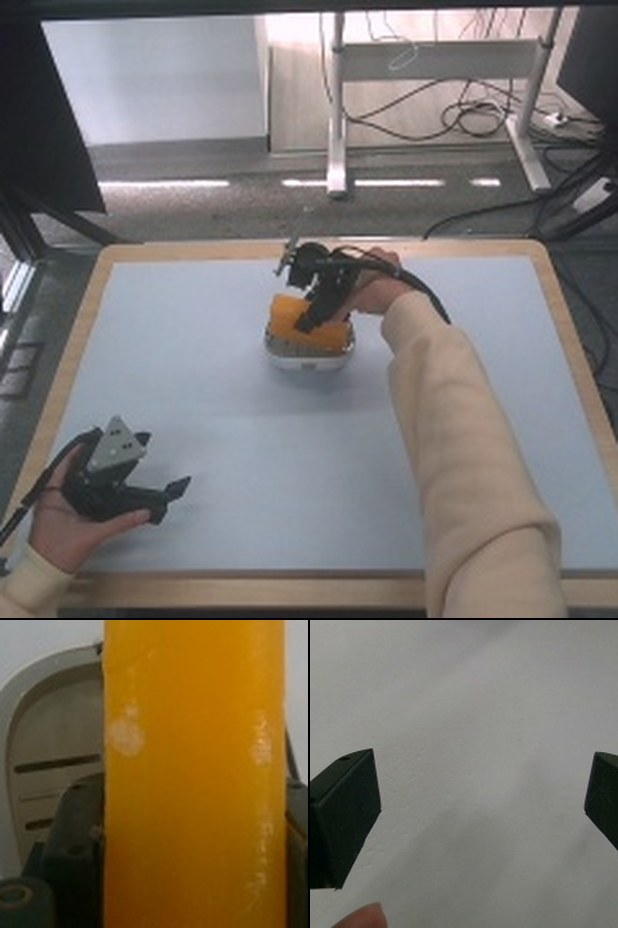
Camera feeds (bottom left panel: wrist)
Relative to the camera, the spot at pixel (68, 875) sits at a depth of 7.6 centimeters.
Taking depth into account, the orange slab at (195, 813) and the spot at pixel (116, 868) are 1.5 centimeters apart.
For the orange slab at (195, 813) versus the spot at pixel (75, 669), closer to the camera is the orange slab at (195, 813).
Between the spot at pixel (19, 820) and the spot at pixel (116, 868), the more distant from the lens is the spot at pixel (19, 820).
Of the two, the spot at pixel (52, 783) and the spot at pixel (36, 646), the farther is the spot at pixel (36, 646).
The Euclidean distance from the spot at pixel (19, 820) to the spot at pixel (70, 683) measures 3.7 centimeters.
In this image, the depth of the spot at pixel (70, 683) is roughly 12.8 centimeters.
